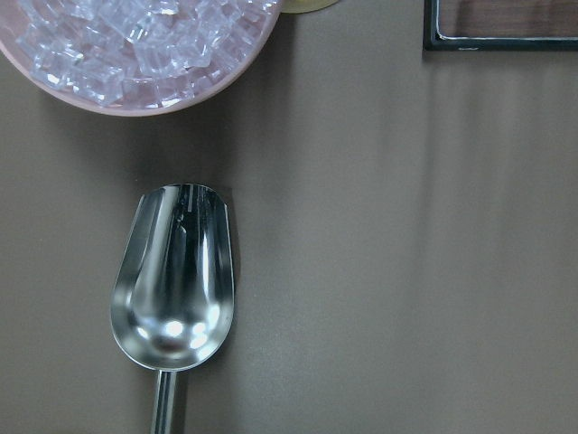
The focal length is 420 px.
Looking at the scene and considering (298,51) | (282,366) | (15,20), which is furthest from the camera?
(282,366)

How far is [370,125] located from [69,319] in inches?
12.31

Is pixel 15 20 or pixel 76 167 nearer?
pixel 15 20

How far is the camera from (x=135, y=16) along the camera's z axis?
0.28m

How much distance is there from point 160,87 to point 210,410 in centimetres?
28.1

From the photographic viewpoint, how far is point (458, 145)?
352 millimetres

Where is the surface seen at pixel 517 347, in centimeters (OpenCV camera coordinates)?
(20.2, 11.7, 37.1)

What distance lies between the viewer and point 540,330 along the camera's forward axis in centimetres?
36.9

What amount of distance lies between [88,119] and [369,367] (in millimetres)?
324

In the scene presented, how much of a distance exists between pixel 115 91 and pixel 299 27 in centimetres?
16.0

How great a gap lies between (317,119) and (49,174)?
233 mm

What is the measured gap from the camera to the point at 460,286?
14.37 inches

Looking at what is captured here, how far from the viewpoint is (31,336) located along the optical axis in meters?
0.37

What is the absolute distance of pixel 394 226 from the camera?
360 millimetres

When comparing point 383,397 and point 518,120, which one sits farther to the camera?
point 383,397

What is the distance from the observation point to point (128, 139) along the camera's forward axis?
1.156 feet

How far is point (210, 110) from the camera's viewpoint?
0.35 meters

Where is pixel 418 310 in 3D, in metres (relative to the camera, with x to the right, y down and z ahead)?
(0.113, 0.083, 0.367)

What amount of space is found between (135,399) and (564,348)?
38.7 centimetres

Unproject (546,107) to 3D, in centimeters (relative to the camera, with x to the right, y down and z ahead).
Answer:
(21.5, -9.1, 34.9)

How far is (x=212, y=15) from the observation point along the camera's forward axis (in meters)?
0.28

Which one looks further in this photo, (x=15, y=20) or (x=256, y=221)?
(x=256, y=221)

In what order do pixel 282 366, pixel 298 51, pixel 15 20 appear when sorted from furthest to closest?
1. pixel 282 366
2. pixel 298 51
3. pixel 15 20
